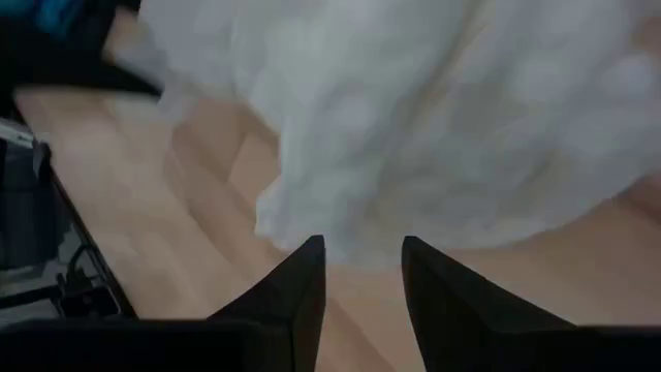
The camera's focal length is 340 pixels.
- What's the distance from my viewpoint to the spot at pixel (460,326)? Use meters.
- 0.067 m
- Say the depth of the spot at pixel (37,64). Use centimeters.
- 14.0 cm
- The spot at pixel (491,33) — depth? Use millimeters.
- 140 mm
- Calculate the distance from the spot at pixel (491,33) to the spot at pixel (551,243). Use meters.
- 0.090 m
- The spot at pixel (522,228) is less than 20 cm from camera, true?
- Yes
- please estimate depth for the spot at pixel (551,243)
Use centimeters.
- 13.5 cm
